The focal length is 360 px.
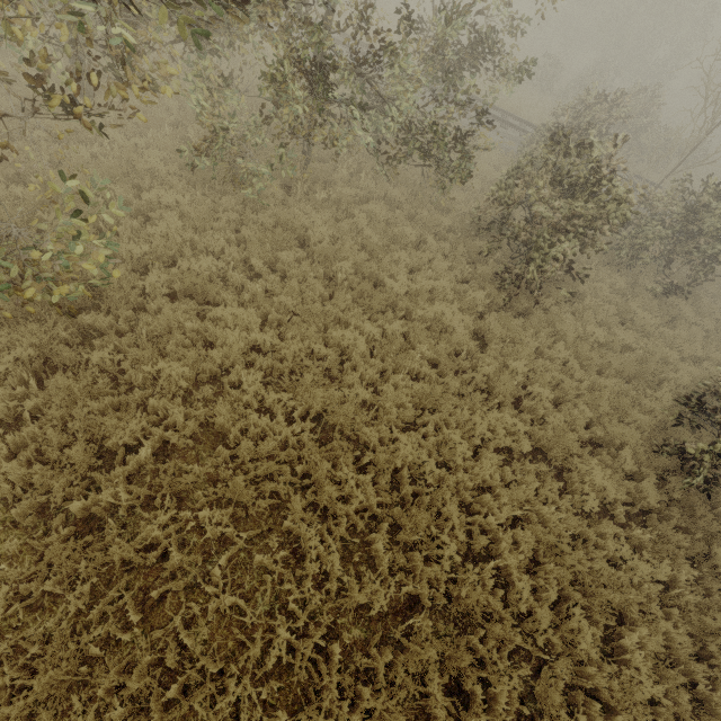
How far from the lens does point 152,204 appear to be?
25.3 feet

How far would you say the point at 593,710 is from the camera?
4656mm

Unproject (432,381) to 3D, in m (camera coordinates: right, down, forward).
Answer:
(1.43, 0.42, 7.19)

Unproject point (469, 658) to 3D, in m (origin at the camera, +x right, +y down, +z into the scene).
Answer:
(1.33, 3.63, 4.39)

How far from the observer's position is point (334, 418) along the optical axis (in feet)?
19.4

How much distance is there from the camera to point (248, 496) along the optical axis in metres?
4.81

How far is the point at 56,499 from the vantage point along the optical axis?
434 cm

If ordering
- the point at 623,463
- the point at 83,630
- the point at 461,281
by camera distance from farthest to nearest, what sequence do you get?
the point at 461,281, the point at 623,463, the point at 83,630

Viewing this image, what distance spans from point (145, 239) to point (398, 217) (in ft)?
20.8

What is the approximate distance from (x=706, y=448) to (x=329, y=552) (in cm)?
692

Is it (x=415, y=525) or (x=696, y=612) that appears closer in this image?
(x=415, y=525)

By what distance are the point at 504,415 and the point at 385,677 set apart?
4733 mm

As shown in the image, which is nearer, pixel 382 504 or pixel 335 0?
pixel 382 504

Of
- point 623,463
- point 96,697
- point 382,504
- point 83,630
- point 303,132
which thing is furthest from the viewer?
point 623,463

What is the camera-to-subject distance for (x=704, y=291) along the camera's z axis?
522 inches

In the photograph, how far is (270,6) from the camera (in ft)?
17.7

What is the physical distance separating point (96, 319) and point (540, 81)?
32268mm

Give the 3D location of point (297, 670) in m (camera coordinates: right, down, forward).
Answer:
(-0.73, 3.64, 4.23)

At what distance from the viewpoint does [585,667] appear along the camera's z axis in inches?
193

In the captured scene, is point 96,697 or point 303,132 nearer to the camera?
point 96,697

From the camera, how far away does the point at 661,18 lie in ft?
89.2

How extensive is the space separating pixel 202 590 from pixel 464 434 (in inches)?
183

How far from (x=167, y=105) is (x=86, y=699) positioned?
41.5 ft
